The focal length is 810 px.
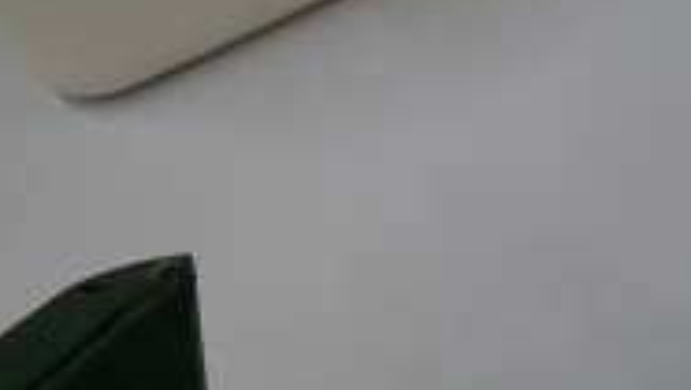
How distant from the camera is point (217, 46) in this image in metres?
0.357

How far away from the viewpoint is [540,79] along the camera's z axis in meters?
0.310

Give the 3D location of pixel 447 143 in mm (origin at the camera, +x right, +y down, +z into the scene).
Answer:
(38, -19, 296)

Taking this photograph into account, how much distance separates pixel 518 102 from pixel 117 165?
0.501 feet

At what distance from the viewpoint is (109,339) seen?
0.255ft

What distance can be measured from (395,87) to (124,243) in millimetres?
115

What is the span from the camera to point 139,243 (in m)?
0.294

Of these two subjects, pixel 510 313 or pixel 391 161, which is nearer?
pixel 510 313

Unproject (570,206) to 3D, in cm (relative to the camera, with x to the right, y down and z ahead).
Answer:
(7.5, 0.4, 26.0)

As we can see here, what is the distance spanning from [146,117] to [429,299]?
6.07 inches

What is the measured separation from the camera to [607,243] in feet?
0.807

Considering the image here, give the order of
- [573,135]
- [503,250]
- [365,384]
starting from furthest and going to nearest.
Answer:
[573,135], [503,250], [365,384]

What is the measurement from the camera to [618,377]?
212 mm

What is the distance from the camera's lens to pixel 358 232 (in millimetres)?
274

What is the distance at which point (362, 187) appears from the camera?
28.9cm

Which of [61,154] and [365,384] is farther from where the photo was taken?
[61,154]

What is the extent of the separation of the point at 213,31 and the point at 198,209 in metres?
0.087

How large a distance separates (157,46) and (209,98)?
27 mm

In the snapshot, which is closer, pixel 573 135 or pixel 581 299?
pixel 581 299

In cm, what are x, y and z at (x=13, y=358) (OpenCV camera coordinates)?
(-2.7, 1.4, 7.4)

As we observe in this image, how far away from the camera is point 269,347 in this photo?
9.81 inches

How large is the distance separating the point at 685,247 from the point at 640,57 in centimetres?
9.9

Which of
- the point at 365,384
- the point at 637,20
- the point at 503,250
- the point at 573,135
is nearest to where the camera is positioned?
the point at 365,384
